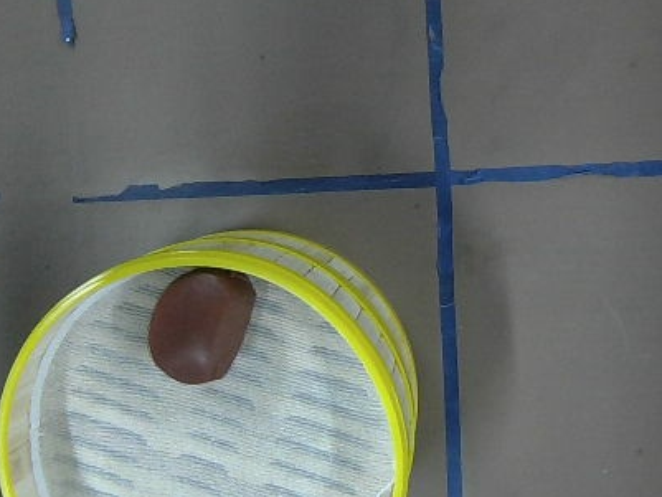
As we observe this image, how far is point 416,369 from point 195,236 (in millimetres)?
173

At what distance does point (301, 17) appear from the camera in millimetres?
498

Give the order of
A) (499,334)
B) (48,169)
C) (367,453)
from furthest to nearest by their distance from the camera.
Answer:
(48,169)
(499,334)
(367,453)

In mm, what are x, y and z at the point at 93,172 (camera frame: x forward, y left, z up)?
(531, 158, 51)

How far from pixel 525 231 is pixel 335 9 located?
7.43 inches

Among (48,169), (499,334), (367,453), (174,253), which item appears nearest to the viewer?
(174,253)

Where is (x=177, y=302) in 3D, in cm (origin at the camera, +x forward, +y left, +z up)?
(41.1, 8.0, -2.8)

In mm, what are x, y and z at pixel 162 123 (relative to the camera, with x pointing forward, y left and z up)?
(520, 111, 83)

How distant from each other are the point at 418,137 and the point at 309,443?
0.664 ft

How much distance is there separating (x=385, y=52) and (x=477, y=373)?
0.220 meters

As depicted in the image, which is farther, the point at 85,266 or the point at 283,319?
the point at 85,266

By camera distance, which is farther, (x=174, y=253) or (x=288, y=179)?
(x=288, y=179)

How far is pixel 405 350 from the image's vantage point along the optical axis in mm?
482

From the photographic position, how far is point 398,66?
49.2 centimetres

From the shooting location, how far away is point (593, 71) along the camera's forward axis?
1.551 feet

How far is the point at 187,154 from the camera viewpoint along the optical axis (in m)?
0.520

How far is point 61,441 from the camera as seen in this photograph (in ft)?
1.502

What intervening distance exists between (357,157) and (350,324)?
0.147m

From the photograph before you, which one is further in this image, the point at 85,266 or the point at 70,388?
the point at 85,266

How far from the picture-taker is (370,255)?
50.8 cm

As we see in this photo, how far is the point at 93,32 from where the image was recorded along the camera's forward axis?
20.47 inches

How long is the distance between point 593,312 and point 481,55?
182mm

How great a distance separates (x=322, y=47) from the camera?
0.498 m
